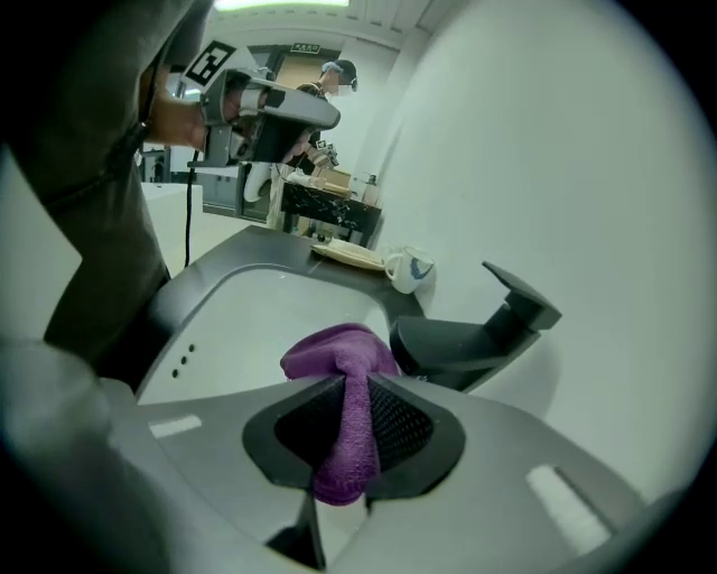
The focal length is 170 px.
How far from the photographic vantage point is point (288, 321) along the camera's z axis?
238 millimetres

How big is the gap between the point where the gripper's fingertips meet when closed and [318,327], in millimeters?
152

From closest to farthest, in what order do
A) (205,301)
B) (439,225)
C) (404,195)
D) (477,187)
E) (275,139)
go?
(275,139)
(205,301)
(477,187)
(439,225)
(404,195)

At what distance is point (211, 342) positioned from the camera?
0.165 m

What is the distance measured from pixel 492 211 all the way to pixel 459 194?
4.44 inches

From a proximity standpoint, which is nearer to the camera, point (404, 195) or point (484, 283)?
point (484, 283)

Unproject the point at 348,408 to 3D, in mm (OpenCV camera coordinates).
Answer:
(-7, 80, 95)

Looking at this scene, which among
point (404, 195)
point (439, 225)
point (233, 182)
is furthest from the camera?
point (233, 182)

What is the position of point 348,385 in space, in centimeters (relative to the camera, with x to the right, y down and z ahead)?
(-0.7, 6.4, 9.9)

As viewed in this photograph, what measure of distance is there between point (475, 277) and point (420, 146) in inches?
24.19

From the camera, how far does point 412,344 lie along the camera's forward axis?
9.5 cm

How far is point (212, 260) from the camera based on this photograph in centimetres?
26.6

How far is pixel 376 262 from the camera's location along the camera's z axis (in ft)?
1.396

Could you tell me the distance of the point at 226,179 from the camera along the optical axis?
1.983 metres

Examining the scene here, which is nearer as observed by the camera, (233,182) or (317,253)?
(317,253)

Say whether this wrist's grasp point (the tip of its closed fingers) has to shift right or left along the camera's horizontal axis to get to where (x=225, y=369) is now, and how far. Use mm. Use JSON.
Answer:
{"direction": "left", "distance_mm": 145}

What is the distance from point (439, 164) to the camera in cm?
40.5

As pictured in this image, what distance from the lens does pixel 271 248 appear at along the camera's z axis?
365 mm

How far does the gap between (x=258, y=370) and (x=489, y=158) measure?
20.32 inches

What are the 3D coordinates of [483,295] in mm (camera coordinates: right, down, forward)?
(196, 16, 232)

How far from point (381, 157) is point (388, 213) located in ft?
2.229

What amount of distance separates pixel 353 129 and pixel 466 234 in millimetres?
1857

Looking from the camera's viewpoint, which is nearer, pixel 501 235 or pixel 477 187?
pixel 501 235

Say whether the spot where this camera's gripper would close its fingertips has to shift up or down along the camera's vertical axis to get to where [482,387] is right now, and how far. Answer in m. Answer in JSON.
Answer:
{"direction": "down", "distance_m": 0.086}

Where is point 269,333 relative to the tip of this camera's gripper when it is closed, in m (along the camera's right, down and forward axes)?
(-0.116, 0.013, 0.104)

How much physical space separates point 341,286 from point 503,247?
297 mm

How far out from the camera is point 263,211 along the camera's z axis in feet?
7.203
